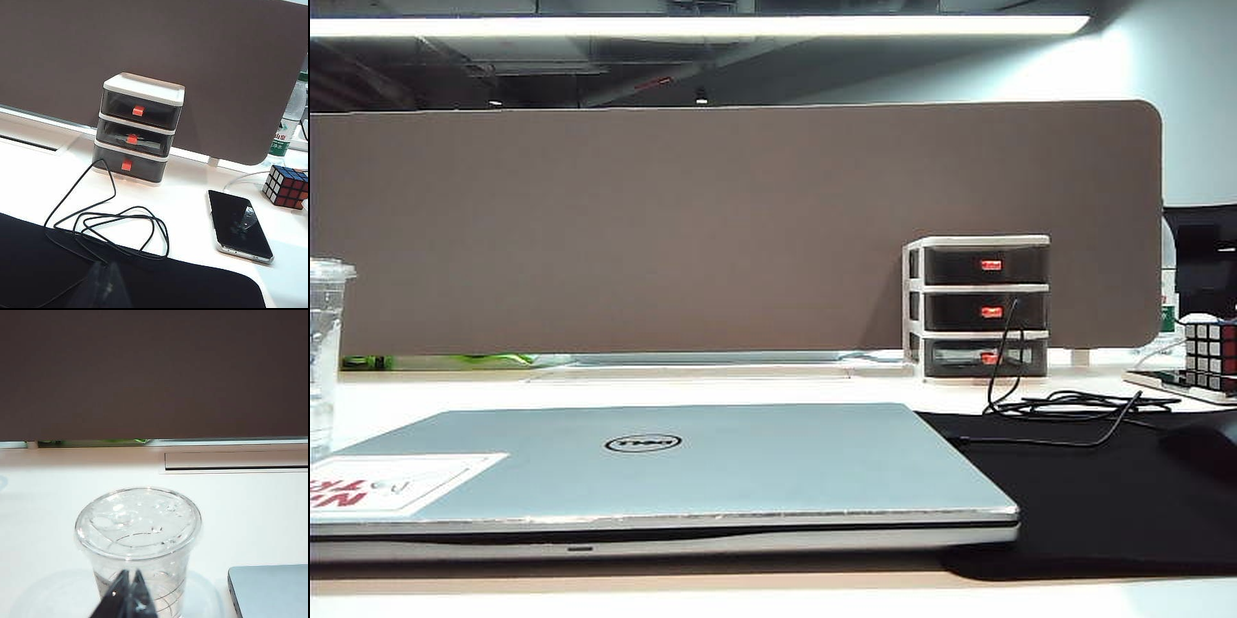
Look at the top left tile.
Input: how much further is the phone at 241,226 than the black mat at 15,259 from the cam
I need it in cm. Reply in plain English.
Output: About 15.4cm further away.
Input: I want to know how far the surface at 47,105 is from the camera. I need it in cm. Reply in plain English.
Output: About 69.2cm from the camera.
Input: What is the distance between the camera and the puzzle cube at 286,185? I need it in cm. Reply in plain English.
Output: Somewhere near 57.2cm.
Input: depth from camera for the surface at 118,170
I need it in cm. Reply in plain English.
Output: It's 54.1cm away.
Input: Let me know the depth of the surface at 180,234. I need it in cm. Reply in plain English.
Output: Approximately 43.1cm.
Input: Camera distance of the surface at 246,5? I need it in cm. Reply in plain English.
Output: Somewhere near 57.3cm.
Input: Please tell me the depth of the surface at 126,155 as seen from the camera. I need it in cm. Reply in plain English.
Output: It's about 53.0cm away.
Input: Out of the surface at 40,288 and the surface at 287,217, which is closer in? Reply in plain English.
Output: The surface at 40,288 is closer to the camera.
